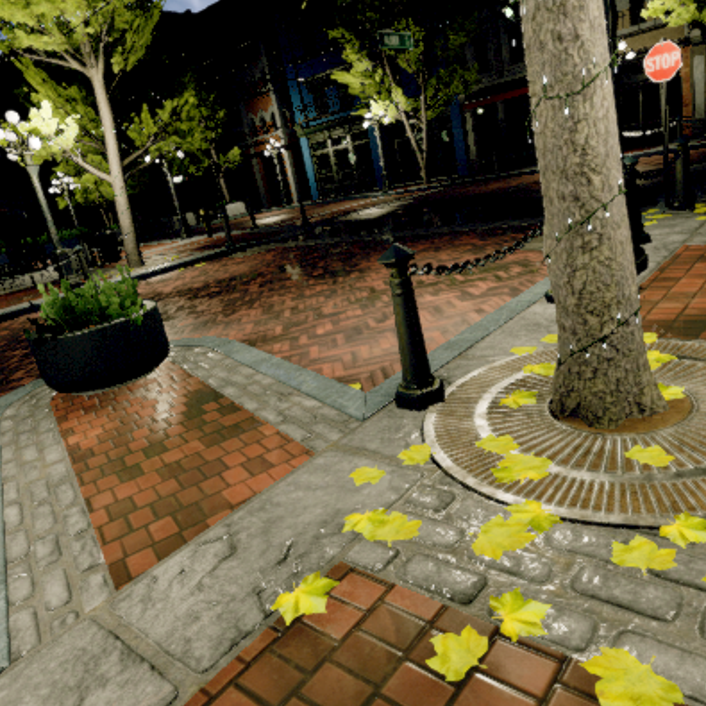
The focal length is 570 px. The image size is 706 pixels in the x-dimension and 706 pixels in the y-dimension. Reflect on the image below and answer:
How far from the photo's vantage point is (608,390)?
2486mm

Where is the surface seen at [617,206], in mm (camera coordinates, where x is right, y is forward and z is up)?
(1080, 2317, 598)

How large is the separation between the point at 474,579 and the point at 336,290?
584 centimetres

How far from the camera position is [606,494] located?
2.07m

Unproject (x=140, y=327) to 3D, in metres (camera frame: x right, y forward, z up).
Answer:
(-1.69, 4.58, 0.20)

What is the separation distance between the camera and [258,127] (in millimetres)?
35318

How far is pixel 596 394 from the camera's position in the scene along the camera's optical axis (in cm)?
252

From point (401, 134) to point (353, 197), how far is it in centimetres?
470

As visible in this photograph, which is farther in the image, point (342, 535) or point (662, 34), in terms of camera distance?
point (662, 34)

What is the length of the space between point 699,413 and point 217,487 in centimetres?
222

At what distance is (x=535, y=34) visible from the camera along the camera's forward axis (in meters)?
2.18

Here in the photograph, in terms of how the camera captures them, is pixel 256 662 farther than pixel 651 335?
No

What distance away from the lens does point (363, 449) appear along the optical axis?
2.80 metres

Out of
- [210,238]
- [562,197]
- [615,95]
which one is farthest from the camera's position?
[210,238]

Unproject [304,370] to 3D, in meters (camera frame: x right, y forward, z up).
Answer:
(-0.34, 4.08, -0.13)

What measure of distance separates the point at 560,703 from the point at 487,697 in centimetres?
18

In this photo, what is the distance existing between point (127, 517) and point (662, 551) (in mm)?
2213

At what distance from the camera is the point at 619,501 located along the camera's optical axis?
6.63 ft

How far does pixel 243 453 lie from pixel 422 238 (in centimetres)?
801

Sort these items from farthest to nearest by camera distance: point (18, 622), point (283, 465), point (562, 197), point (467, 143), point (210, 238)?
point (467, 143) > point (210, 238) > point (283, 465) > point (562, 197) > point (18, 622)

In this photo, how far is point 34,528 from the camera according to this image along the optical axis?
2709mm

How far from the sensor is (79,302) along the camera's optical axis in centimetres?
471
